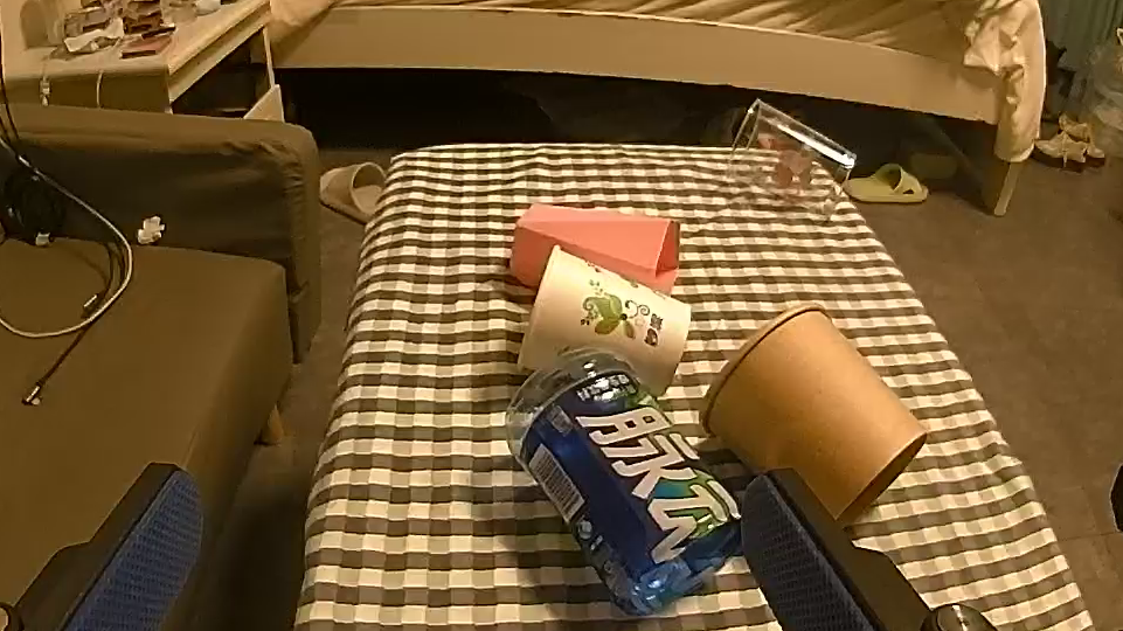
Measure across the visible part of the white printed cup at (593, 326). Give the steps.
Physical span ≈ 8.4 cm
Edges: (530, 308), (684, 353)
Apparent span = √((684 - 530)² + (353 - 308)²) = 160 px
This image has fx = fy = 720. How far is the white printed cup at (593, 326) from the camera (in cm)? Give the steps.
Distance from the camera = focal length · physical span / apparent span = 720 · 8.4 / 160 = 37.8 cm
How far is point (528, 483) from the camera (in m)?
0.346
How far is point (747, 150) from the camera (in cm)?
62.6
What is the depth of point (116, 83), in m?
1.001
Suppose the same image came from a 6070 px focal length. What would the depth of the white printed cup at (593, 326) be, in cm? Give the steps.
Distance from the camera = focal length · physical span / apparent span = 6070 · 8.4 / 160 = 318.7 cm
